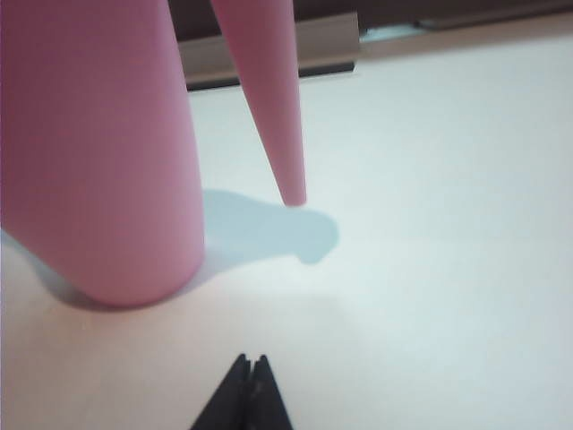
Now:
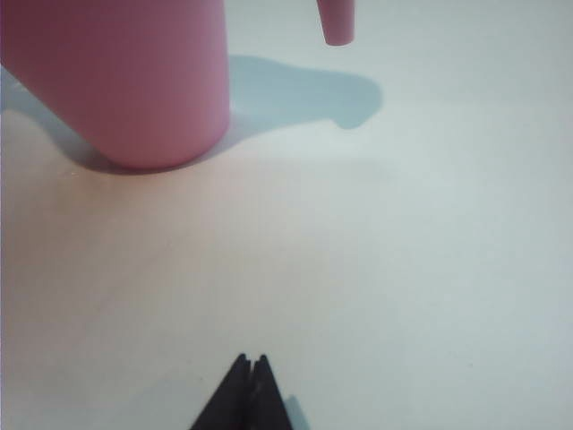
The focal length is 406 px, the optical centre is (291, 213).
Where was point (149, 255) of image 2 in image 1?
[126, 398]
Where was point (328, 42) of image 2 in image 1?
[285, 202]
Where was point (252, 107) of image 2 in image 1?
[226, 241]
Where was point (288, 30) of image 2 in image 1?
[259, 165]
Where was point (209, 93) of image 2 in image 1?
[187, 240]
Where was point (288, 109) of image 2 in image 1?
[258, 244]
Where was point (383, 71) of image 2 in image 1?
[339, 207]
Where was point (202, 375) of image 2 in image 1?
out of view
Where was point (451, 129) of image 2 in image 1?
[395, 265]
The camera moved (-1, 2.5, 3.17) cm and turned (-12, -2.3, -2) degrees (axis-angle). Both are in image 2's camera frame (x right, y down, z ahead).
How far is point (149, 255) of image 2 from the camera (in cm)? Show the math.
Same point in image 1: (126, 398)
Lens distortion: small
Corrected for the turn = (126, 398) rotated by (12, 2.3, 2) degrees = (150, 296)
Parallax in y = 296 − 255 = 41 px
Pixels from centre = 296 − 213 = 83 px
Depth = (focal length × move down − pixels from centre × move ahead) ÷ parallax = (406 × 2.5 − 83 × 3.17) ÷ 41 = (1015 − 263.11) ÷ 41 = 751.89 ÷ 41 = 18.3 cm
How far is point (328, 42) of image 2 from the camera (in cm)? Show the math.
Same point in image 1: (285, 202)
Lens distortion: small
Corrected for the turn = (285, 202) rotated by (12, 2.3, 2) degrees = (303, 115)
Parallax in y = 115 − 42 = 73 px
Pixels from centre = 115 − 213 = -98 px
Depth = (focal length × move down − pixels from centre × move ahead) ÷ parallax = (406 × 2.5 − (-98) × 3.17) ÷ 73 = (1015 − (-310.66)) ÷ 73 = 1325.66 ÷ 73 = 18.2 cm
